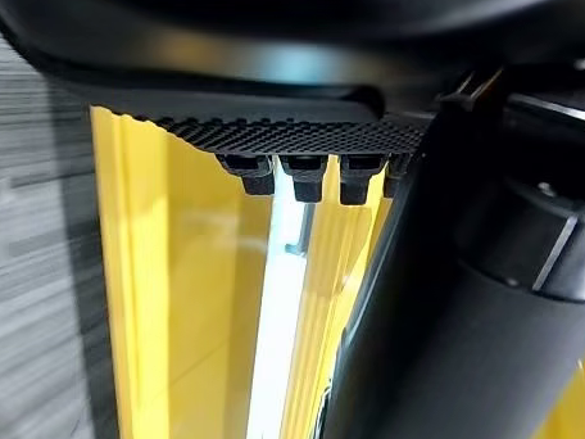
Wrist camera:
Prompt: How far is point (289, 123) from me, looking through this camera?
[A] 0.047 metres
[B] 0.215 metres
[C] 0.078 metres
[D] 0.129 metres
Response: [C] 0.078 metres

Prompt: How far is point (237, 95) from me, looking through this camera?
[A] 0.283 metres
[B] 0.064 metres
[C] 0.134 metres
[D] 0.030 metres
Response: [B] 0.064 metres

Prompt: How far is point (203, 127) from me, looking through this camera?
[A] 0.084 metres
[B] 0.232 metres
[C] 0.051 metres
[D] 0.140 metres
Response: [A] 0.084 metres

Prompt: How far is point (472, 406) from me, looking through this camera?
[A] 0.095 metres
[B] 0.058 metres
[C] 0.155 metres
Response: [B] 0.058 metres

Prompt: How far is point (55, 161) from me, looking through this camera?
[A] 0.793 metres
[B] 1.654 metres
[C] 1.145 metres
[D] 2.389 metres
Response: [A] 0.793 metres

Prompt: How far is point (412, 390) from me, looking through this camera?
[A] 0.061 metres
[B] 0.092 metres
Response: [A] 0.061 metres

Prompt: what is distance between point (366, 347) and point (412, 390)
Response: 0.011 metres

